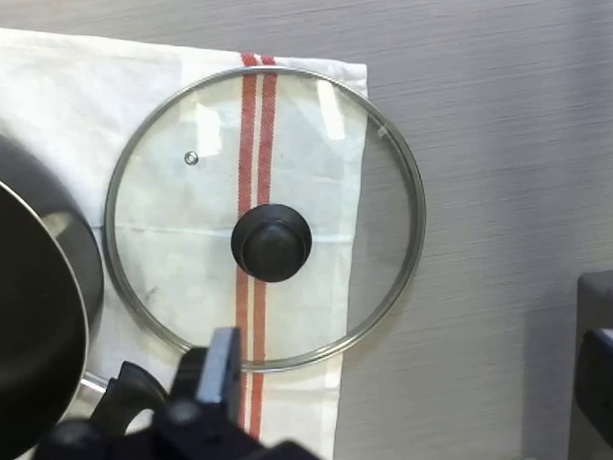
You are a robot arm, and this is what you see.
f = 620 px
<question>Does the dark knob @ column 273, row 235 measure under 0.1 metres across? Format: JSON</question>
<answer>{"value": true}</answer>
<question>Which way must the white towel @ column 64, row 90 move to reach the dark knob, left or right? Format: JSON</question>
<answer>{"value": "right"}</answer>
<question>Ignoring left and right, is the dark knob up or down from the white towel @ column 64, row 90 in the picture? Format: JSON</question>
<answer>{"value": "down"}</answer>
